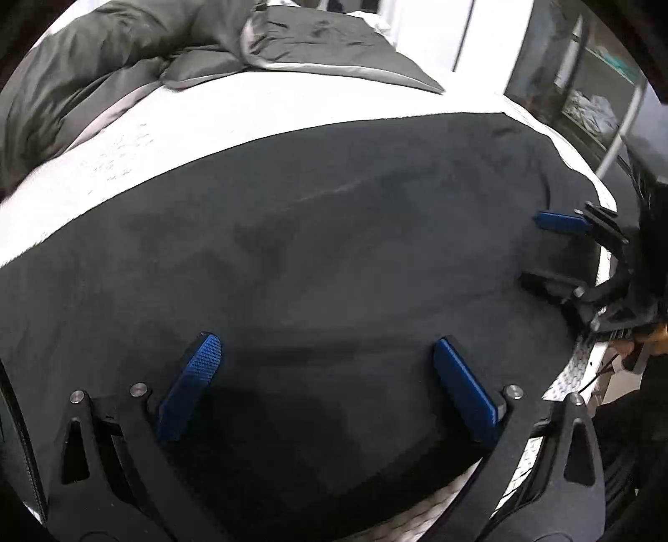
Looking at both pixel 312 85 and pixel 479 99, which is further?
pixel 479 99

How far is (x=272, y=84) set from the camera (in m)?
0.37

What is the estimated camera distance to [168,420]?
60 mm

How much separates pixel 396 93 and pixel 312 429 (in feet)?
1.72

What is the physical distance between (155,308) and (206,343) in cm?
4.9

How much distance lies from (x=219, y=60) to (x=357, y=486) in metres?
0.65

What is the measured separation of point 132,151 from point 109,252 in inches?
7.83

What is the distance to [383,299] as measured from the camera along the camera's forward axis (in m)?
0.13

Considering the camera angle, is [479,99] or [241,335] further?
[479,99]

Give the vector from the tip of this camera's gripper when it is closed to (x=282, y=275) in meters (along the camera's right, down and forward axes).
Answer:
(-0.024, -0.030, 0.003)

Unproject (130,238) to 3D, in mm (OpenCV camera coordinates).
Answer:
(-141, -20, 144)

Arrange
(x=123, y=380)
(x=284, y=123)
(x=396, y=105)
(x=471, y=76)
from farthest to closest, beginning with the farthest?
(x=471, y=76)
(x=396, y=105)
(x=284, y=123)
(x=123, y=380)

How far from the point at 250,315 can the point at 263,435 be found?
5.8 centimetres

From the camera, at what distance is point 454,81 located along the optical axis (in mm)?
613

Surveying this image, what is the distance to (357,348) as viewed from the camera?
11.4 centimetres

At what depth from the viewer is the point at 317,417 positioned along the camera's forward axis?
9.7 cm

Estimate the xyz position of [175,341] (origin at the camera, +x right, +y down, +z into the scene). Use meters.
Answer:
(-0.076, 0.038, 0.109)

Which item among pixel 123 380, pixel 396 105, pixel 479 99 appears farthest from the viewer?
pixel 479 99

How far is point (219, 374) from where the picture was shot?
0.10 m

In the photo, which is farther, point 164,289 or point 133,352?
point 164,289

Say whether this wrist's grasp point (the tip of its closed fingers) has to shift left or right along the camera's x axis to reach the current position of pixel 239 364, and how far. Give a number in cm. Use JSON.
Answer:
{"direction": "left", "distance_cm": 4.0}

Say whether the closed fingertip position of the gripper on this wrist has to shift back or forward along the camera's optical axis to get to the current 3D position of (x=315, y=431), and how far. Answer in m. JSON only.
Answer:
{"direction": "back", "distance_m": 0.037}

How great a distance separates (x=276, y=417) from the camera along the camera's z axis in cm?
9.6

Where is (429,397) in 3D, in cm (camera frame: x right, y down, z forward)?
(4.7, 6.1, 10.1)

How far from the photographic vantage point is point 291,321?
0.12 metres

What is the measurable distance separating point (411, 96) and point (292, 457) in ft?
1.81

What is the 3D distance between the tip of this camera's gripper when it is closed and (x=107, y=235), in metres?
0.18
